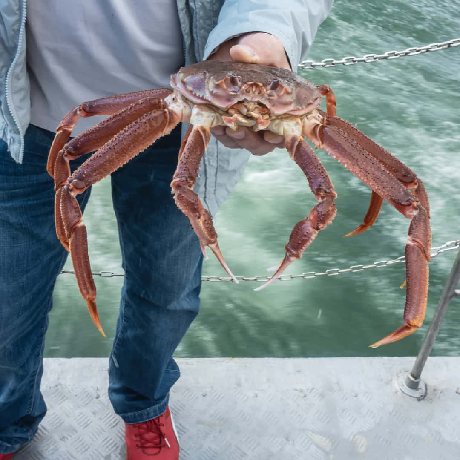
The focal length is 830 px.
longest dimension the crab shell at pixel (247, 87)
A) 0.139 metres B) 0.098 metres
A

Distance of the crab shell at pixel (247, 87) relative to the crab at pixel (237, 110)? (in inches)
0.9 inches.

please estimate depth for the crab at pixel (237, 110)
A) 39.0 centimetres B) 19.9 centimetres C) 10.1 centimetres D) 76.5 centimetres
D

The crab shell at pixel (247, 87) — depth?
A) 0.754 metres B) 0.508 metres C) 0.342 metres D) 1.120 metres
A

